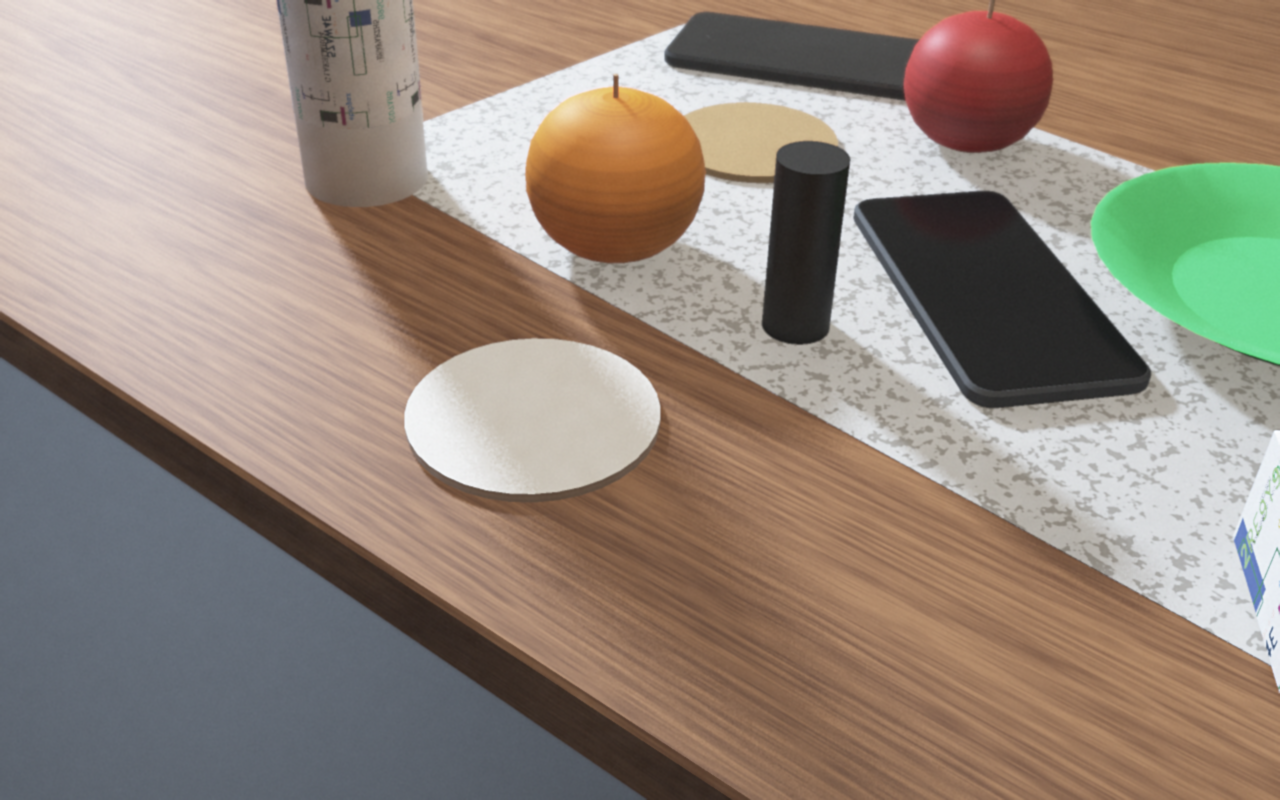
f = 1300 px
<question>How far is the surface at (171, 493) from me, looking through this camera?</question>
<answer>~144.7 centimeters</answer>
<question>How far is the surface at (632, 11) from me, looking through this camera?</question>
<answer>~82.9 centimeters</answer>
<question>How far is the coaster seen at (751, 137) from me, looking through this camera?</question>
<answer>~67.5 centimeters</answer>
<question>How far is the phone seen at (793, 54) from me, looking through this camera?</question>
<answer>~75.4 centimeters</answer>
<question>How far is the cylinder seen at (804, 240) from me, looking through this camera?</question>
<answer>~50.2 centimeters</answer>
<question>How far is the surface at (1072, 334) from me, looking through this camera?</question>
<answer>~52.5 centimeters</answer>
